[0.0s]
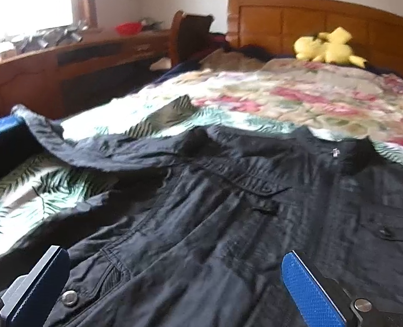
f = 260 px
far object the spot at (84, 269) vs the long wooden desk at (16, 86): long wooden desk at (16, 86)
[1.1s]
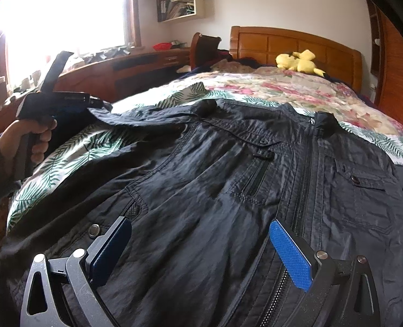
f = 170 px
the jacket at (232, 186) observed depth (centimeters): 17.9
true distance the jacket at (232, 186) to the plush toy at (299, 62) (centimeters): 154.1
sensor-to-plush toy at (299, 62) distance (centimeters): 107.9
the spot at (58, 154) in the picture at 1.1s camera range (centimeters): 25.2
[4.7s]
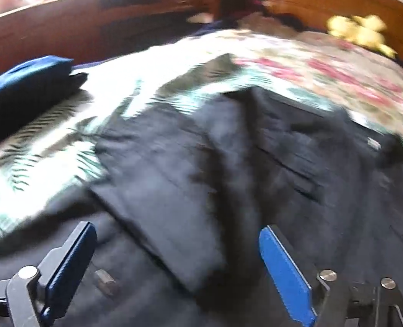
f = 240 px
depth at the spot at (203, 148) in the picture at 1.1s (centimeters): 23.3
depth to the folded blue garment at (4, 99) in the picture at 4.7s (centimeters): 27.1
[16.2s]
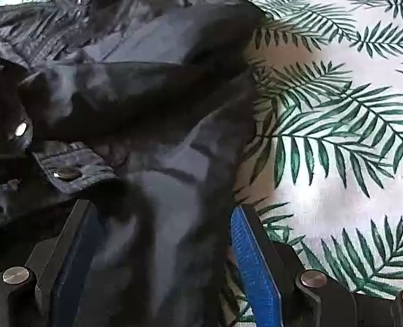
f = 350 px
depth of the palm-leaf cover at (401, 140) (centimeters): 22.9
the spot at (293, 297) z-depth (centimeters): 7.9
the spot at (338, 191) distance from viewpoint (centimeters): 20.9
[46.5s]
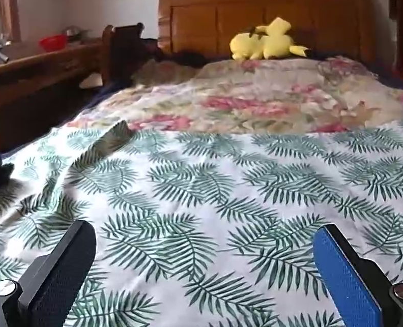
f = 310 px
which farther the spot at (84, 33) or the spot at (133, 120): spot at (84, 33)
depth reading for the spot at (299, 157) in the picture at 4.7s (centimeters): 30.3
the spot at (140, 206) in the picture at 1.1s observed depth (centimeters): 14.9
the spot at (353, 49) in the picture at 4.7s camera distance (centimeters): 103.5
